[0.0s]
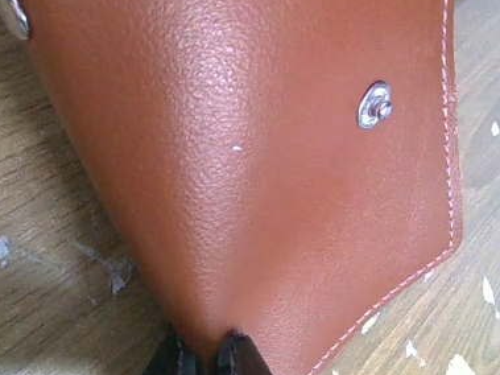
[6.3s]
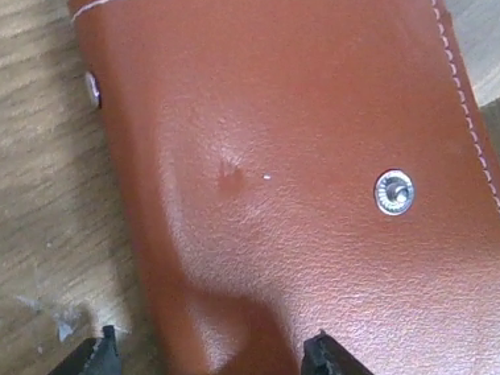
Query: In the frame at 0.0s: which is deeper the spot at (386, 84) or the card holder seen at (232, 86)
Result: the spot at (386, 84)
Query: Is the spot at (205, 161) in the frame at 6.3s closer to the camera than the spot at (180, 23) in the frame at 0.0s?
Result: no
